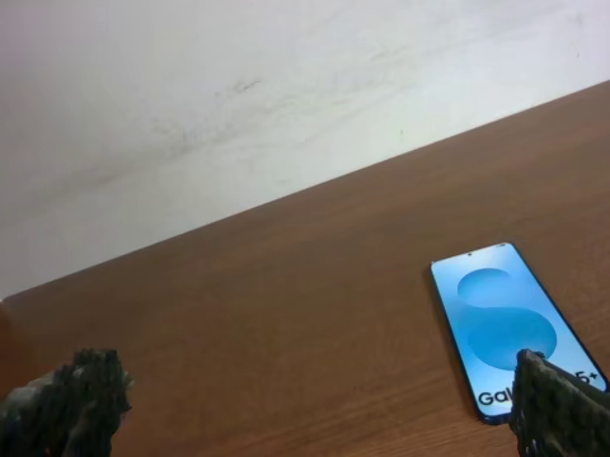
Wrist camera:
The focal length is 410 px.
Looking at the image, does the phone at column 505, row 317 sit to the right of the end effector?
Yes
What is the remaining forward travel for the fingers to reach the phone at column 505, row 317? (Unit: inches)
6.6 in
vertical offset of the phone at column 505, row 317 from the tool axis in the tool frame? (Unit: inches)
4.6 in down
